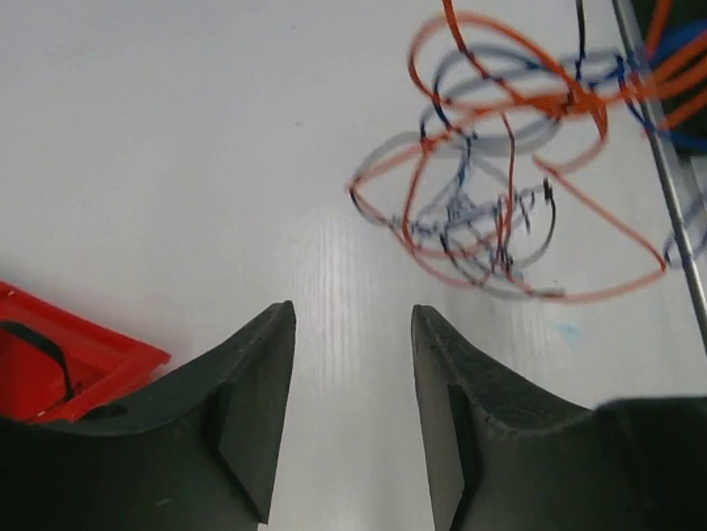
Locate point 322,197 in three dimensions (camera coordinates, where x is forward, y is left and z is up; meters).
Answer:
(0.340, 0.020, 0.045)

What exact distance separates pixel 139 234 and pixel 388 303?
0.560ft

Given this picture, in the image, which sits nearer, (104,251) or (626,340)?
(626,340)

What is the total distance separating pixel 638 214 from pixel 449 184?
12.1 cm

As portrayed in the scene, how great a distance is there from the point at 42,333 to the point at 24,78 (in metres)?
0.242

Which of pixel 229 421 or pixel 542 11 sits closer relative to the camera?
pixel 229 421

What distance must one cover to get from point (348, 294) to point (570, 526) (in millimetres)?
277

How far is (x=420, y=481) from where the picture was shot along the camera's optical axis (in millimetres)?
273

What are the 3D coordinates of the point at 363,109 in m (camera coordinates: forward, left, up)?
(0.363, -0.007, 0.111)

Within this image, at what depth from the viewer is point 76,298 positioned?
1.079 ft

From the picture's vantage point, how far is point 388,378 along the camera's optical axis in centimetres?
29.5

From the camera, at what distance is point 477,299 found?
0.307m

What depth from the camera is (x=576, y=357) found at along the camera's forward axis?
290 millimetres

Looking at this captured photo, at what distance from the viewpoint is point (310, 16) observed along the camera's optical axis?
39.8 cm

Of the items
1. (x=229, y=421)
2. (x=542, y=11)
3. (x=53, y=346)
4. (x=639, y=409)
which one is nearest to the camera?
(x=639, y=409)

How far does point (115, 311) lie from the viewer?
1.060 ft

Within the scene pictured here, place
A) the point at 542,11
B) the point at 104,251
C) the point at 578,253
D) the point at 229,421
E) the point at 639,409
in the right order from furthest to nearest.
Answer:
1. the point at 542,11
2. the point at 104,251
3. the point at 578,253
4. the point at 229,421
5. the point at 639,409

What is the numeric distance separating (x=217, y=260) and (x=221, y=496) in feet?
0.865

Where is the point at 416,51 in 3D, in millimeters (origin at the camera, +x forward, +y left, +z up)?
(377, -47, 159)

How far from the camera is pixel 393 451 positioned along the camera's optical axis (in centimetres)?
28.0

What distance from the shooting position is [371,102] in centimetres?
36.4

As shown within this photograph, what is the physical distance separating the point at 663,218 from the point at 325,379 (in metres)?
0.234
